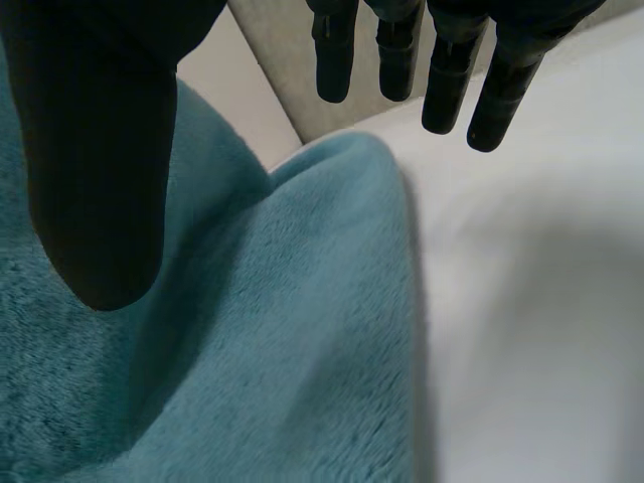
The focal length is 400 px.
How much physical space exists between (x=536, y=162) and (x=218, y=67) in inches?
25.97

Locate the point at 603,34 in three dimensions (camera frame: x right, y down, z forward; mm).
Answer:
(344, -246, 475)

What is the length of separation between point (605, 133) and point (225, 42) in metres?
0.72

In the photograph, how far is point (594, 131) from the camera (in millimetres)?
335

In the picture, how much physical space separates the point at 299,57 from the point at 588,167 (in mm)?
647

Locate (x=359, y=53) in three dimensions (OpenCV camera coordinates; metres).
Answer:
(0.076, -0.340, 0.728)

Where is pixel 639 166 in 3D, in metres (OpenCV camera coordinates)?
(0.224, -0.050, 0.274)

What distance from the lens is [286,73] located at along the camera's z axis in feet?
2.80

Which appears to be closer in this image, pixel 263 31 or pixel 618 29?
pixel 618 29

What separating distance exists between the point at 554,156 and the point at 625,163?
0.184 ft

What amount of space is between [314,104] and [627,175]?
67.2cm

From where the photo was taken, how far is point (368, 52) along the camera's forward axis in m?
0.72

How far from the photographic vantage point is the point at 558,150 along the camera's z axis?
338 mm

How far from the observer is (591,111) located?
36.3 centimetres

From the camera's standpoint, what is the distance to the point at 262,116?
0.85 meters

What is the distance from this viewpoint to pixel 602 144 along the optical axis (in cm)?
31.5

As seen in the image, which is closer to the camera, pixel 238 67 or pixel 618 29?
pixel 618 29

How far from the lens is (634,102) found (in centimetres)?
34.1

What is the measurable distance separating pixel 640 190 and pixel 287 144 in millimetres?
718

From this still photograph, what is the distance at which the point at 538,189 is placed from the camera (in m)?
0.31
